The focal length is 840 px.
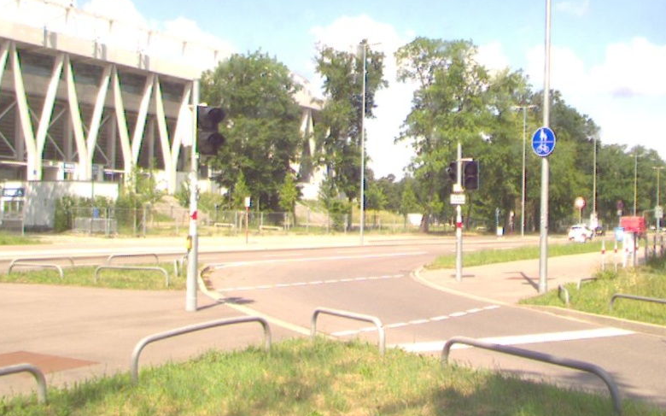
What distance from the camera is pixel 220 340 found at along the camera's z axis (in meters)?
10.1

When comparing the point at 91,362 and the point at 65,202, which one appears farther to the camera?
the point at 65,202

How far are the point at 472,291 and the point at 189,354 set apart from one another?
1079cm

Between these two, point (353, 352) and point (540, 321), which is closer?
point (353, 352)

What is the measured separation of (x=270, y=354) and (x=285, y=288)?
35.8ft

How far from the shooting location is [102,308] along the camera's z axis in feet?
43.4

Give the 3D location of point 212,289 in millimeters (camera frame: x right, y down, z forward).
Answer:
(-2581, 1681, 18205)

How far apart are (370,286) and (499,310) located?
19.7 ft

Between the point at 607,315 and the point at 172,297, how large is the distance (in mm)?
7613

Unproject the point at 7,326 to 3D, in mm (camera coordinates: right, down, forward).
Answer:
(-4210, 1479, 11053)

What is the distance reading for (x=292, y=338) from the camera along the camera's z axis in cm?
970

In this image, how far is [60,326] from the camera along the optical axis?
11.1m

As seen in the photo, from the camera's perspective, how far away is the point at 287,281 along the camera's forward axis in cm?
2094

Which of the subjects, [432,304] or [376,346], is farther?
[432,304]

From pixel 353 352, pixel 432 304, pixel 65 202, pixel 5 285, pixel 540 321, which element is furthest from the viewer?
pixel 65 202

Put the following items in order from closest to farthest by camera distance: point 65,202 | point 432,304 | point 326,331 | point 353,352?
1. point 353,352
2. point 326,331
3. point 432,304
4. point 65,202

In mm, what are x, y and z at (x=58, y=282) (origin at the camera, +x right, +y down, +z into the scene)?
(-6015, 1571, 18728)

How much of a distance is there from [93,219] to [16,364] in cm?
5408

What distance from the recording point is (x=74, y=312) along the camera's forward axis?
12732mm

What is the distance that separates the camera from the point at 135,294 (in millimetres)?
15960

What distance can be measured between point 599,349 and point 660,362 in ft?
3.39

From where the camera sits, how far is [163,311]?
1294cm

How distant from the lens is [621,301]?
49.7ft
